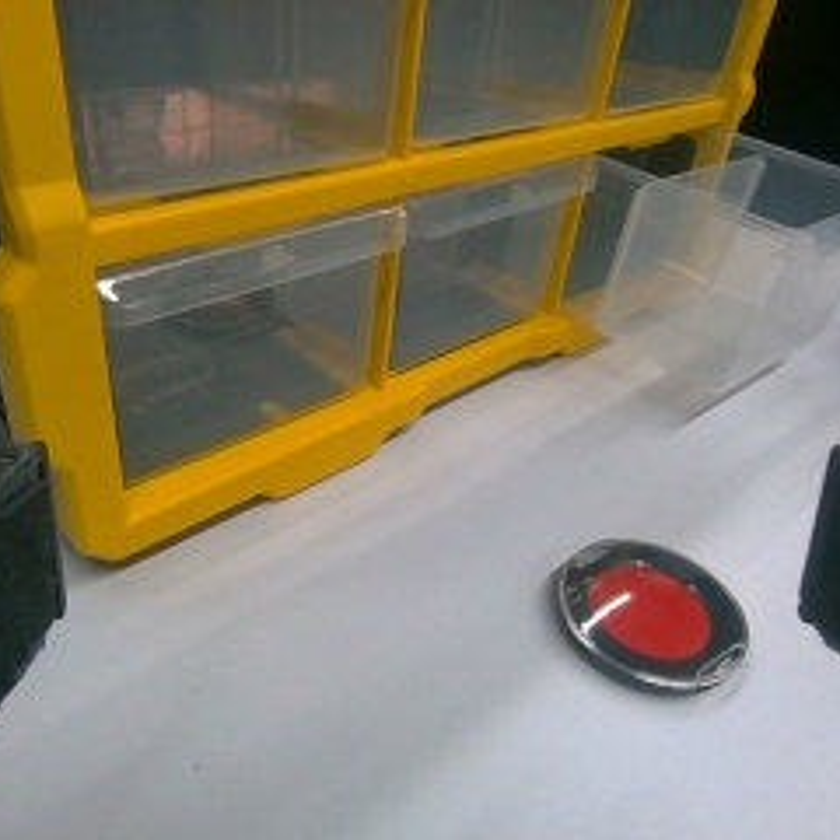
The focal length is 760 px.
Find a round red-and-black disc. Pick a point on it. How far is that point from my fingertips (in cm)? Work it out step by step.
Where the fingertips would meet: at (429, 470), depth: about 11.4 cm
Round red-and-black disc: at (656, 621), depth: about 25.5 cm
Forward = object depth - fingertip depth = 25.5 - 11.4 = 14.1 cm
Right of the fingertips: about 8.9 cm
Down from the fingertips: about 6.0 cm
Total distance = sqrt(forward^2 + right^2 + down^2) = sqrt(14.1^2 + 8.9^2 + 6.0^2) = 17.7 cm
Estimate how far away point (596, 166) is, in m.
0.345
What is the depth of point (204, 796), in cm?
20.5
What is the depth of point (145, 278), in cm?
21.1
